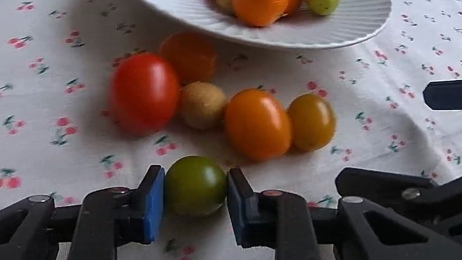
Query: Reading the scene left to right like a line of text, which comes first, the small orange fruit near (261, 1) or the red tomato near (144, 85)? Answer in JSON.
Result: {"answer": "the red tomato"}
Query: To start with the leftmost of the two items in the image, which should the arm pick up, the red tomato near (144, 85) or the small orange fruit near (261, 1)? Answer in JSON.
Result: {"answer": "the red tomato"}
